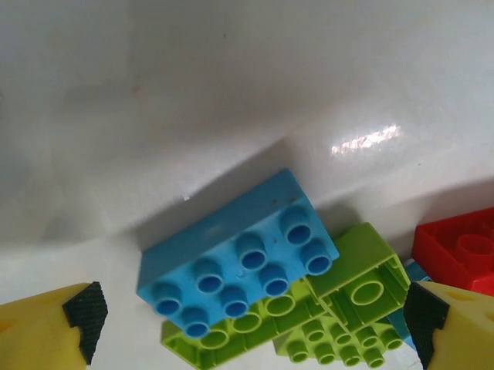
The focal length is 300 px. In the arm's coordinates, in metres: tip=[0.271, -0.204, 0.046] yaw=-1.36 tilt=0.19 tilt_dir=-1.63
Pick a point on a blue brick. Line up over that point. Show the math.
Blue brick: pixel (239, 266)
Where the gripper would land: (246, 275)
Offset right in the image ≈ -0.003 m
Offset up in the image ≈ 0.009 m
Image right, in the arm's axes = (cos(yaw), sin(yaw)) = (cos(-1.36), sin(-1.36)) = (0.209, -0.978)
Image up, in the arm's axes = (-sin(yaw), cos(yaw)) = (0.978, 0.209)
Move = offset right * image right + offset up * image up = -0.003 * (0.209, -0.978) + 0.009 * (0.978, 0.209) = (0.008, 0.005) m
New position = tip + move = (0.271, -0.204) + (0.008, 0.005) = (0.279, -0.199) m
Length of the move = sqrt(0.008^2 + 0.005^2) = 0.009 m
Lined up before the move (within 0.02 m)? 0.009 < 0.02, so yes
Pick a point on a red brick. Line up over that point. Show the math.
Red brick: pixel (455, 246)
Where the gripper would land: (246, 275)
Offset right in the image ≈ 0.086 m
Offset up in the image ≈ -0.006 m, after correcting for the viewing angle (in raw pixels, the point is above the landing spot)
Image right, in the arm's axes = (cos(yaw), sin(yaw)) = (cos(-1.36), sin(-1.36)) = (0.209, -0.978)
Image up, in the arm's axes = (-sin(yaw), cos(yaw)) = (0.978, 0.209)
Move = offset right * image right + offset up * image up = 0.086 * (0.209, -0.978) + (-0.006) * (0.978, 0.209) = (0.012, -0.085) m
New position = tip + move = (0.271, -0.204) + (0.012, -0.085) = (0.283, -0.289) m
Length of the move = sqrt(0.012^2 + (-0.085)^2) = 0.086 m
Lined up before the move (within 0.02 m)? 0.086 >= 0.02, so no
